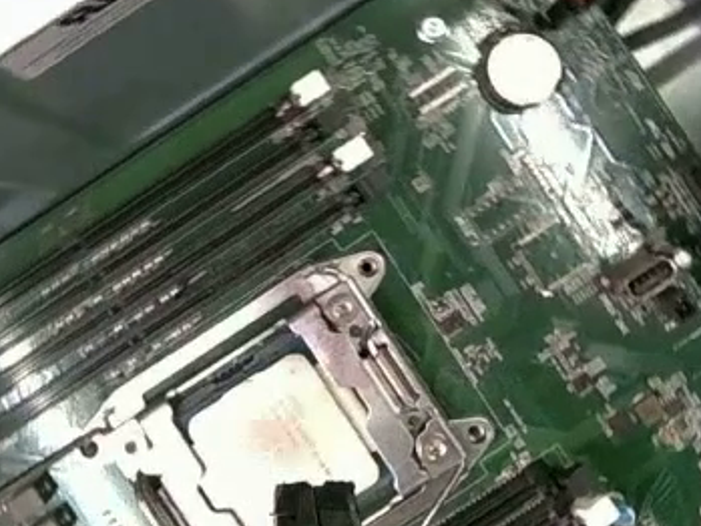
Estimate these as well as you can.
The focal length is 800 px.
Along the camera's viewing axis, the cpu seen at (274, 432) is 22.1 centimetres out.
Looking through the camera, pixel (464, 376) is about 23.4 centimetres away.
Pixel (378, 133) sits 22.7 centimetres from the camera.
